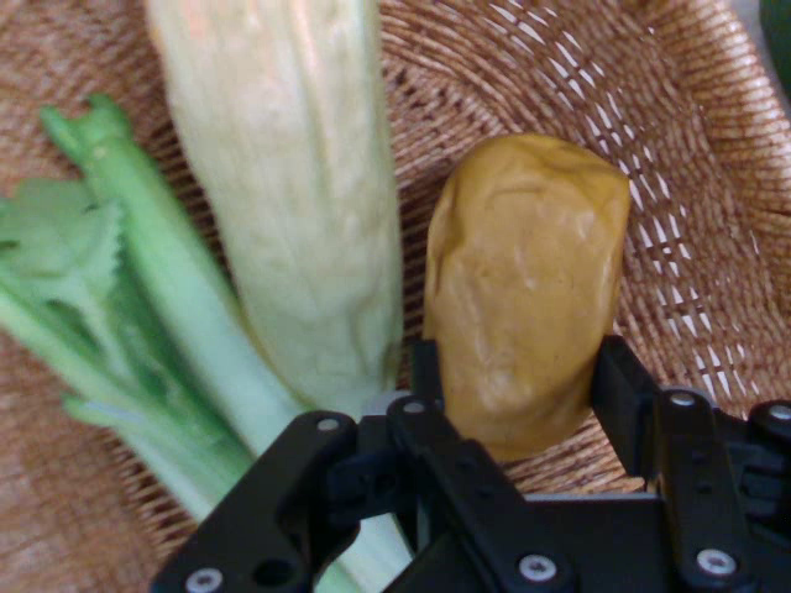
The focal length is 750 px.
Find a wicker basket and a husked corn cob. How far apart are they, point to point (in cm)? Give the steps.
Wicker basket: pixel (691, 150), depth ≈ 19.9 cm
Husked corn cob: pixel (297, 209), depth ≈ 18.3 cm
Offset across the image ≈ 10.4 cm
Depth offset = 19.9 - 18.3 = 1.6 cm
Distance = sqrt(offset across the image^2 + depth offset^2) = sqrt(10.4^2 + 1.6^2) = 10.5 cm
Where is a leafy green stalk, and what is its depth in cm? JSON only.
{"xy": [122, 298], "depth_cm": 21.4}
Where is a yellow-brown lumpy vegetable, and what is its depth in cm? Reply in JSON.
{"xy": [525, 284], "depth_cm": 18.7}
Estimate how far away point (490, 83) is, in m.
0.243
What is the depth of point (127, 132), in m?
0.229
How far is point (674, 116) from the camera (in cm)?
19.9
